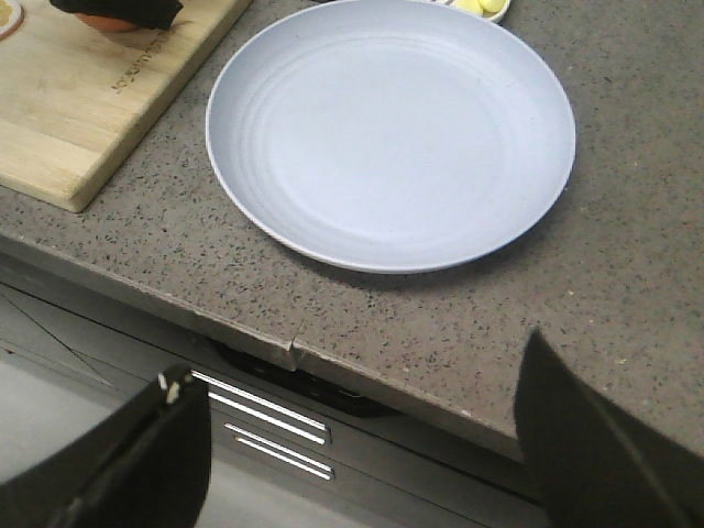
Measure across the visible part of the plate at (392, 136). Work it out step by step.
Real span ≈ 22.2 cm
Opposite edges: (207, 136), (574, 136)
Span in pixels = 574 − 207 = 367 px
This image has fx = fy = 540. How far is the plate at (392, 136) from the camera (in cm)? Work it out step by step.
Depth = focal length × real span ÷ span in pixels = 540 × 22.2 ÷ 367 = 32.7 cm
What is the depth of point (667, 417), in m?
0.273
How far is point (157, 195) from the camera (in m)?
0.342
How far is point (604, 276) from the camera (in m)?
0.314
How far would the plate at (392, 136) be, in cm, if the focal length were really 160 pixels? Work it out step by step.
Depth = focal length × real span ÷ span in pixels = 160 × 22.2 ÷ 367 = 9.7 cm
